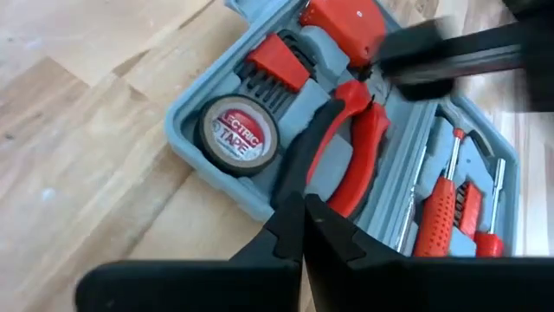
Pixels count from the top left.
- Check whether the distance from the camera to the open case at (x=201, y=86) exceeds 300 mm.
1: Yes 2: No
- 2
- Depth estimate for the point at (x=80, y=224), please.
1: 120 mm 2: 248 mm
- 1
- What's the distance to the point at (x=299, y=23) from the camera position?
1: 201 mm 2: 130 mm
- 1
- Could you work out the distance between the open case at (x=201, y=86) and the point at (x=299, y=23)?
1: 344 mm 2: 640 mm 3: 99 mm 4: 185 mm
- 3
